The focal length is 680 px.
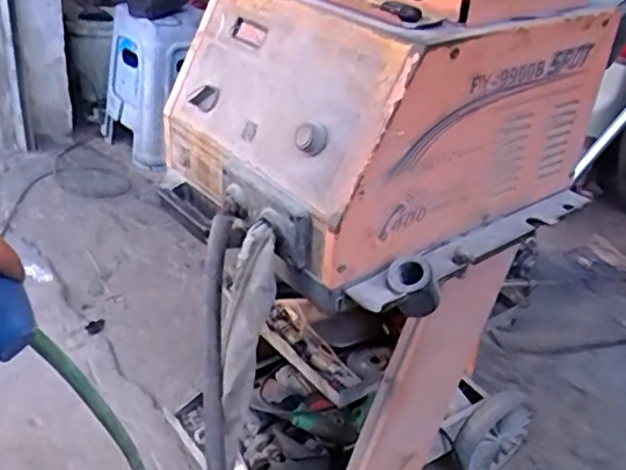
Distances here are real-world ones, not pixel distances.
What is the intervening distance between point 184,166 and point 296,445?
52.7cm

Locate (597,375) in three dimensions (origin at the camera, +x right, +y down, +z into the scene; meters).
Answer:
(0.677, 0.334, 1.600)

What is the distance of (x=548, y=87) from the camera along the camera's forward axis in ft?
2.83

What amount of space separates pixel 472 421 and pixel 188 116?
737 mm

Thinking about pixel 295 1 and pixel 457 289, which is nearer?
pixel 295 1

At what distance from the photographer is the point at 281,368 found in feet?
4.23

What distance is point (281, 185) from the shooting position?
786mm

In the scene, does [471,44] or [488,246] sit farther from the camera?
[488,246]

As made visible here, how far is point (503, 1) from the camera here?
804 mm

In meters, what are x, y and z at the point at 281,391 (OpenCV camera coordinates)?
(-0.060, 0.295, 1.281)

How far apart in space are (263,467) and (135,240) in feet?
3.27

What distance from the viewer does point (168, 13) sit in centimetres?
244.5

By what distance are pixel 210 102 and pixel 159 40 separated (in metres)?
1.56

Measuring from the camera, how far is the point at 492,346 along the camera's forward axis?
1600 millimetres

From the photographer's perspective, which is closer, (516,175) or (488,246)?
(488,246)

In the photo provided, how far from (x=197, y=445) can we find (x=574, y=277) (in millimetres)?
1280

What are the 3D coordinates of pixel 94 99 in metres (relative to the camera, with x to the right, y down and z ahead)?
(-0.886, -0.550, 2.792)

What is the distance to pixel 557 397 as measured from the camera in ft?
4.97

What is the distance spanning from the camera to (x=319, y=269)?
0.78 meters

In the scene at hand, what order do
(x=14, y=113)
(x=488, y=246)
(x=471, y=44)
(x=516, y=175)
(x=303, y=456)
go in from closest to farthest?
1. (x=471, y=44)
2. (x=488, y=246)
3. (x=516, y=175)
4. (x=303, y=456)
5. (x=14, y=113)

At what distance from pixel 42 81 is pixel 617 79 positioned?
1970 millimetres

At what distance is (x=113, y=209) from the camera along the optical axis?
209.2 cm

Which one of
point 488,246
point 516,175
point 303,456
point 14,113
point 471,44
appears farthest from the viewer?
point 14,113
